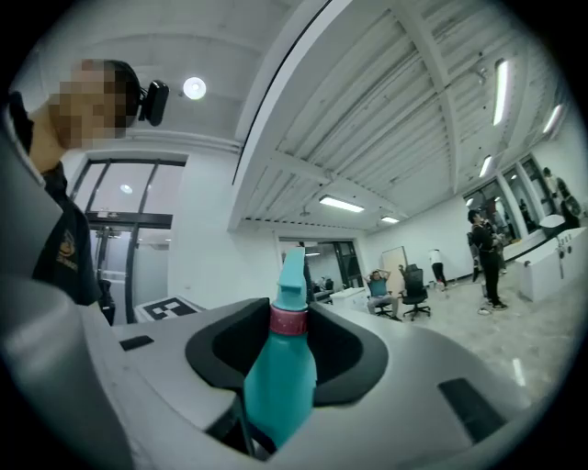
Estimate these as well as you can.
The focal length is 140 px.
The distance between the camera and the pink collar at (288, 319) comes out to 0.09 metres.
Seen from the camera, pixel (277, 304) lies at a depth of 0.09 metres.
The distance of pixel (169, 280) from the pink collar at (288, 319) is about 2.96 metres.
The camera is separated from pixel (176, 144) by 2.43 metres.
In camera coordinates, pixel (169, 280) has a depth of 1.94 metres.
